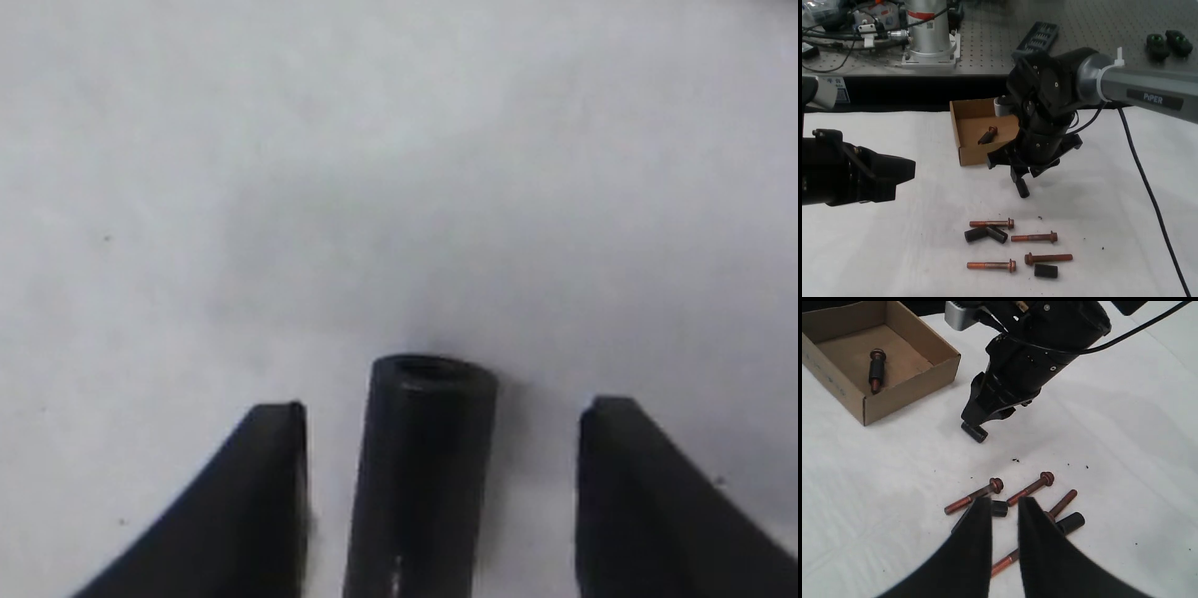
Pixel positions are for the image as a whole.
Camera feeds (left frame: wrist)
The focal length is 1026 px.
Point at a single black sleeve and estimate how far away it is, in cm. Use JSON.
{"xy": [419, 497], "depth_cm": 14.1}
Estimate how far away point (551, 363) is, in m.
0.154
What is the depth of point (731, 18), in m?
0.149
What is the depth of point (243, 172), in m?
0.155
